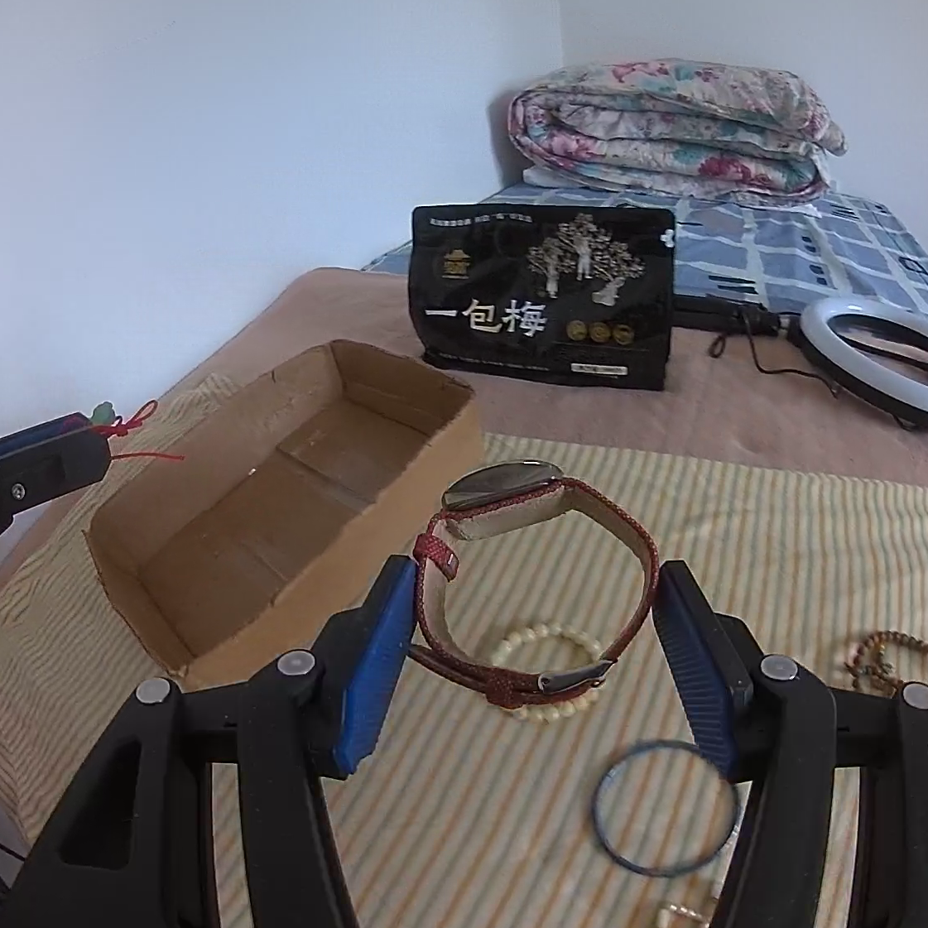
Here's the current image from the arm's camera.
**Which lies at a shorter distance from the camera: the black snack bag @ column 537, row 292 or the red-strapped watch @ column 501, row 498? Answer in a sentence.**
That would be the red-strapped watch.

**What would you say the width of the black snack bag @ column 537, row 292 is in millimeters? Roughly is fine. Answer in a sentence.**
I'd say 152 mm.

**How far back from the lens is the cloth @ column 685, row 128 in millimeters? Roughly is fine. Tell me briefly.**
Close to 921 mm.

